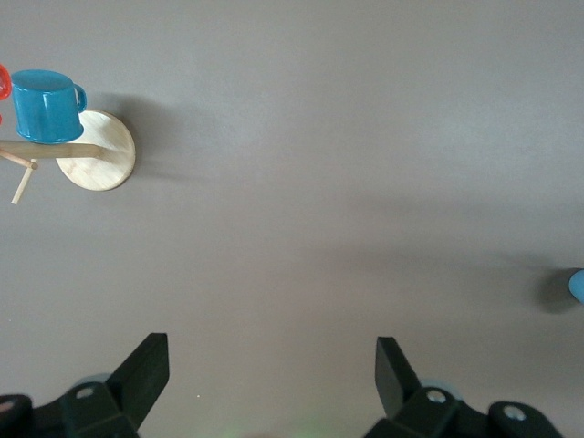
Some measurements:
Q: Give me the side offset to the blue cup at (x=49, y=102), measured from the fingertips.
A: 28.9 cm left.
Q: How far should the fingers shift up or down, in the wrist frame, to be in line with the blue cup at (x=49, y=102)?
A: 18.5 cm up.
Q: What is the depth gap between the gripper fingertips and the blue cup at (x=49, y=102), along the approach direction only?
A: 27.9 cm.
